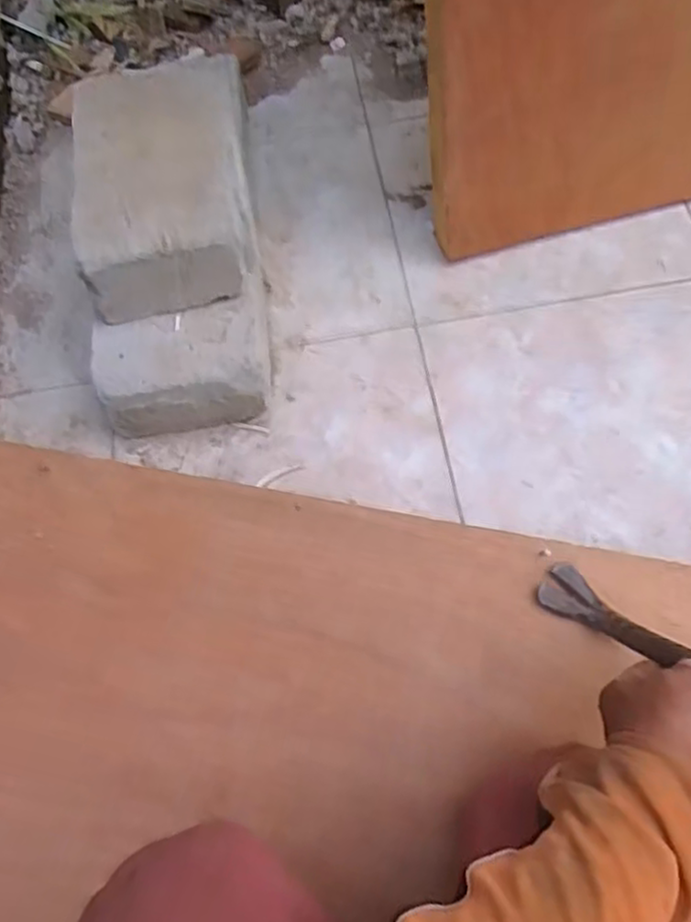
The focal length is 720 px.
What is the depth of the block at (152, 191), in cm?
89.3
